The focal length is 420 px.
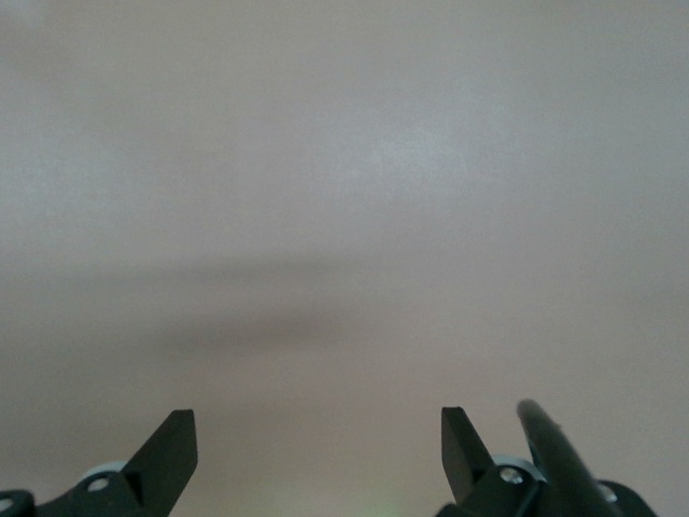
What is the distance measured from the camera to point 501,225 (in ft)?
2.032

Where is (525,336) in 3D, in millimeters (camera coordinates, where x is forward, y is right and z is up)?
(645, 278, -119)

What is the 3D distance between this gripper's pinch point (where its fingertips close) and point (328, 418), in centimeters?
53.6

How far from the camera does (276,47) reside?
1.909ft

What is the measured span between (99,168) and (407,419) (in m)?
0.604

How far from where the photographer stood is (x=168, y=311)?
637 millimetres

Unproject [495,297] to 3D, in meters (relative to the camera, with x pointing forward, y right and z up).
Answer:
(0.636, 0.227, -0.057)

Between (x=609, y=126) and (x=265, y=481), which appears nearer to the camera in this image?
(x=609, y=126)

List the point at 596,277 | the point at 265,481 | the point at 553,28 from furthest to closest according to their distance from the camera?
1. the point at 265,481
2. the point at 596,277
3. the point at 553,28

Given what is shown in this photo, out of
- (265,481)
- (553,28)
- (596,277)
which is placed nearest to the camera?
(553,28)

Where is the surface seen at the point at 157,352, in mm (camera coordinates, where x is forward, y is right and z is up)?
(646, -295, -144)

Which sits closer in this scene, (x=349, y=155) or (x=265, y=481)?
(x=349, y=155)

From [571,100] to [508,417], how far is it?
490 mm

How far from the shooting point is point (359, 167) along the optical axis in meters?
0.606

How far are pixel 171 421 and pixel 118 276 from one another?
0.558 metres

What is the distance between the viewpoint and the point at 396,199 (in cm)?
61.3

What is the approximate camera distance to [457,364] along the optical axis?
2.135 feet

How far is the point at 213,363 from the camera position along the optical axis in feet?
2.129

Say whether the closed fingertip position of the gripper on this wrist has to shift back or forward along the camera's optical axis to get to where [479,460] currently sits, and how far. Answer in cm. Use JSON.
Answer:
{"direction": "back", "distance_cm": 4.5}

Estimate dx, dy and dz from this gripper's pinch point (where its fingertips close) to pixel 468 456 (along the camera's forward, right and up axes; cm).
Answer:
(-4.3, 4.6, 0.3)

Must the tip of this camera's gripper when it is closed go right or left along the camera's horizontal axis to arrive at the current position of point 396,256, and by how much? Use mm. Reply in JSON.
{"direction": "right", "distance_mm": 85}

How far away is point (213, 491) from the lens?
681 millimetres

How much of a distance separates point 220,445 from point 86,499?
2.082 feet

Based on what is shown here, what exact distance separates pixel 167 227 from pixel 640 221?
2.316 ft

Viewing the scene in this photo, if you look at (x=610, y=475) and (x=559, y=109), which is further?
(x=610, y=475)

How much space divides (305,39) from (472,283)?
1.406 ft

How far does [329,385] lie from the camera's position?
0.655 meters
